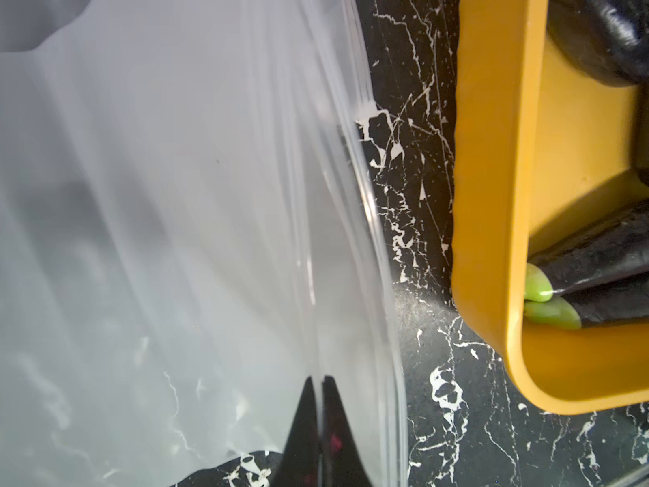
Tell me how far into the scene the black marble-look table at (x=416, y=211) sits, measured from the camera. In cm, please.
About 18.6 cm.
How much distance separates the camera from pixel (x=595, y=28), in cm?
14.8 cm, roughly.
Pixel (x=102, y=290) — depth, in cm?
It's about 15.7 cm away.
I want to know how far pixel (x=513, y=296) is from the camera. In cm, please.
Estimated at 12.8 cm.
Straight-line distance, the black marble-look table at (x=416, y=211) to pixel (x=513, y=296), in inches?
About 3.0 in, straight-line.
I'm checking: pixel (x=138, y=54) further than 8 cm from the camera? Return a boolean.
True
